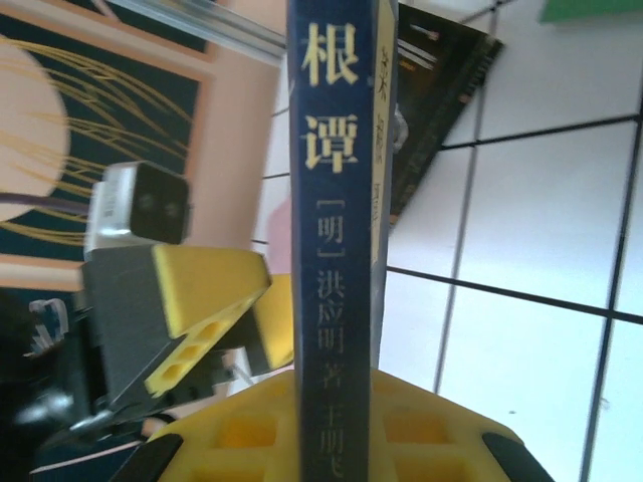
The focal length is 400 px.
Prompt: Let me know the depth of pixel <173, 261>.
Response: 136mm.

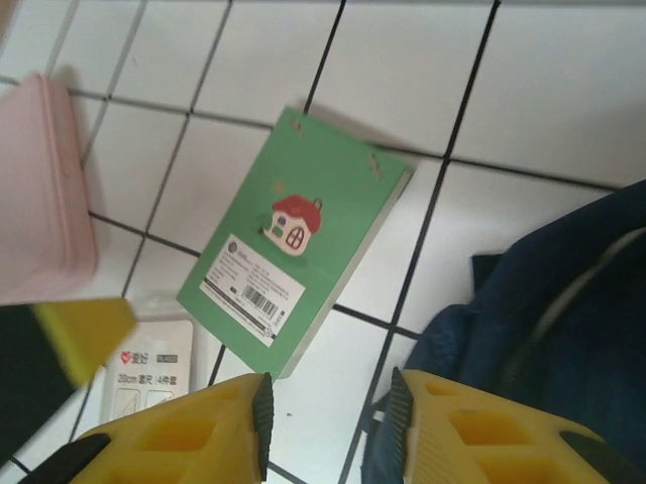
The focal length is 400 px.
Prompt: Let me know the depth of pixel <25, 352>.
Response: 132mm.

